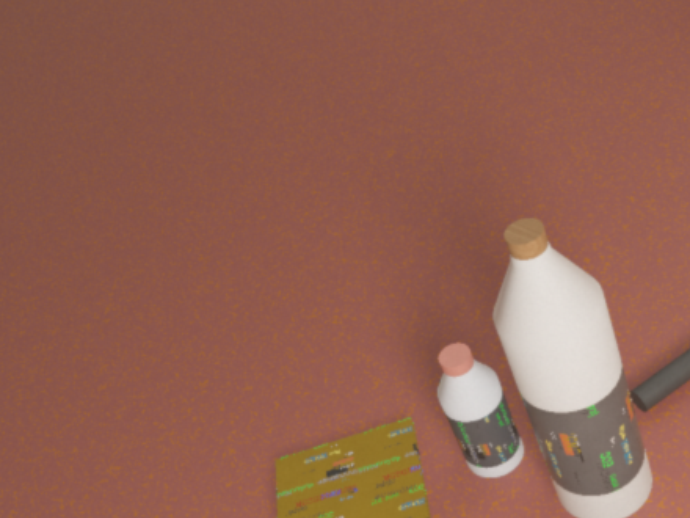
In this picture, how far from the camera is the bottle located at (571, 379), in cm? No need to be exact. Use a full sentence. The distance from the camera to the bottle located at (571, 379) is 78 cm.
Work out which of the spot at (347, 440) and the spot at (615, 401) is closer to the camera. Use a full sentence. Of the two, the spot at (347, 440) and the spot at (615, 401), the one nearest the camera is the spot at (615, 401).
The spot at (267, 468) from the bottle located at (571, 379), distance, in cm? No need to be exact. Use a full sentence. Measured in 3D, the distance from the spot at (267, 468) to the bottle located at (571, 379) is 43 cm.
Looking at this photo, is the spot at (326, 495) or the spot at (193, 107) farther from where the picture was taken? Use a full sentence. Between the spot at (193, 107) and the spot at (326, 495), the one that lies farther from the camera is the spot at (193, 107).
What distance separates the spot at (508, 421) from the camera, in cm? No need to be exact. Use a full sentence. Relative to the camera, the spot at (508, 421) sits at a depth of 95 cm.
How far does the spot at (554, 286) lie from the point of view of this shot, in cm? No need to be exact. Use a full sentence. Relative to the camera, the spot at (554, 286) sits at a depth of 75 cm.
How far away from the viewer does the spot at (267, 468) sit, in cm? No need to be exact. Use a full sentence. Measured from the camera, the spot at (267, 468) is 110 cm away.
